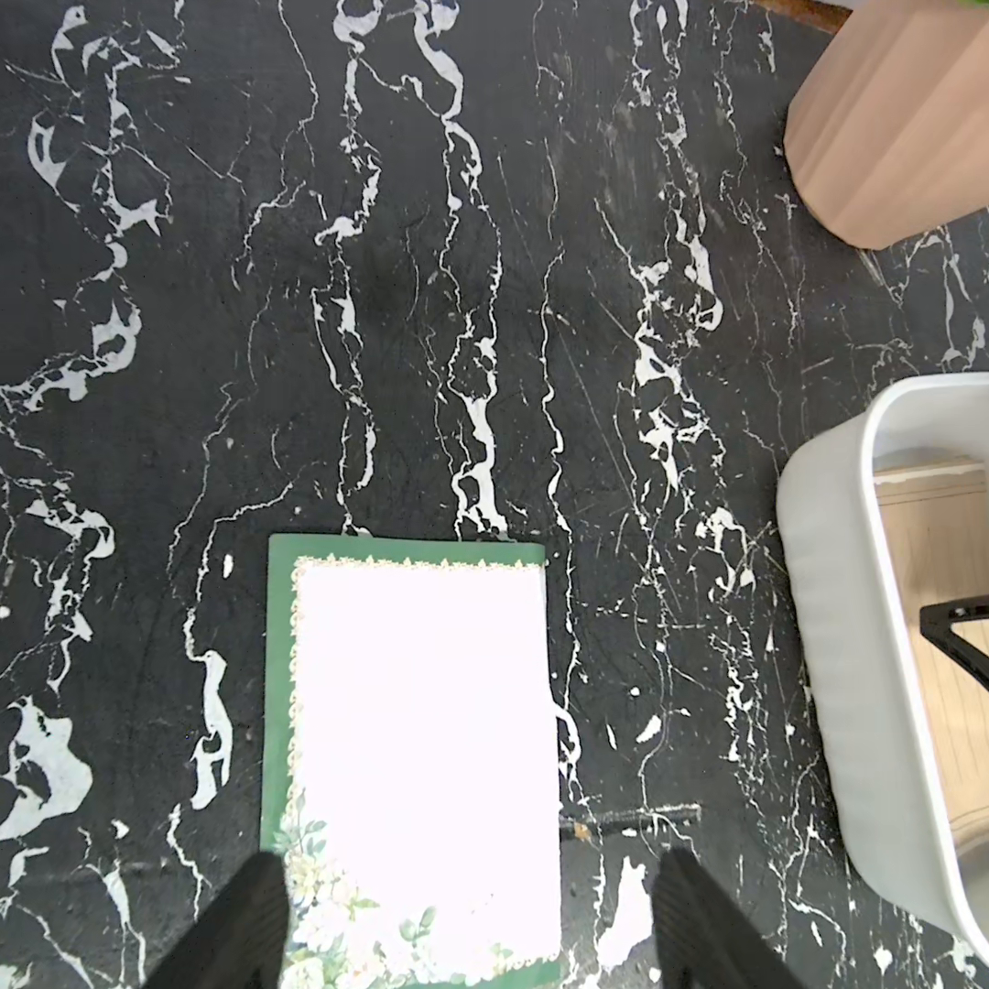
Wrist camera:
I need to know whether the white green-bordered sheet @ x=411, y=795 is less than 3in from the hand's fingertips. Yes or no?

No.

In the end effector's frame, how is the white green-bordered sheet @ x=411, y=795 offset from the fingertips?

1.0in to the left; 4.1in down; 4.3in forward.

